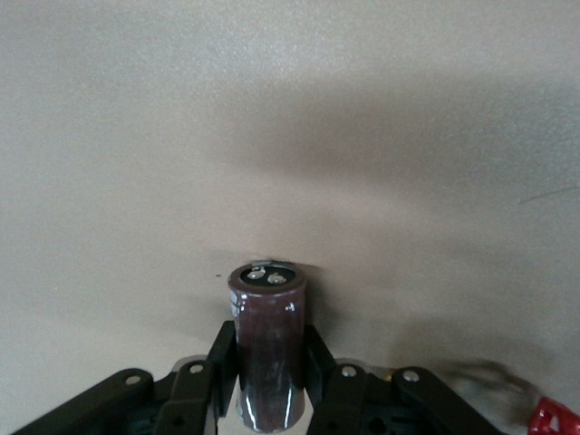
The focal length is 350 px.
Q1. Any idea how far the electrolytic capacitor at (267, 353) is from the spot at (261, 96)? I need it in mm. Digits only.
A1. 94

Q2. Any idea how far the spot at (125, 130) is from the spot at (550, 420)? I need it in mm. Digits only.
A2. 206

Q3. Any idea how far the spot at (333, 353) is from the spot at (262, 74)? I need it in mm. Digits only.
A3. 121

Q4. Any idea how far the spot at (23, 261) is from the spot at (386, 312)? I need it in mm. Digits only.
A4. 176

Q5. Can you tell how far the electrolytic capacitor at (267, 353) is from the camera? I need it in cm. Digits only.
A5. 12.8

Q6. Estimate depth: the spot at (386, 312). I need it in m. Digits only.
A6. 0.146

